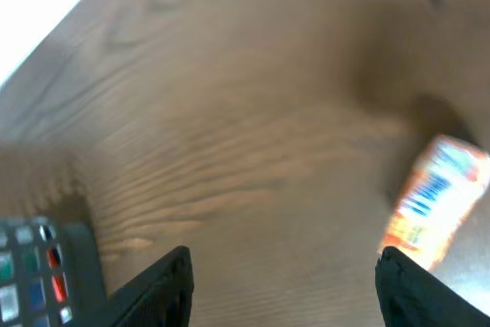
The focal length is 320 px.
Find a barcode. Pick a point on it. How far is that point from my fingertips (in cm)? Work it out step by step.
Where the fingertips would meet: pixel (280, 263), depth ≈ 9.5 cm
Barcode: pixel (423, 197), depth ≈ 16.9 cm
Forward = object depth - fingertip depth = 16.9 - 9.5 = 7.4 cm
Right of the fingertips ≈ 7.6 cm
Down from the fingertips ≈ -0.8 cm
Straight-line distance = √(forward² + right² + down²) = √(7.4² + 7.6² + (-0.8)²) = 10.6 cm
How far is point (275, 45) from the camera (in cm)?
27.9
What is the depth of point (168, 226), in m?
0.334
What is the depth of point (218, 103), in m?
0.308
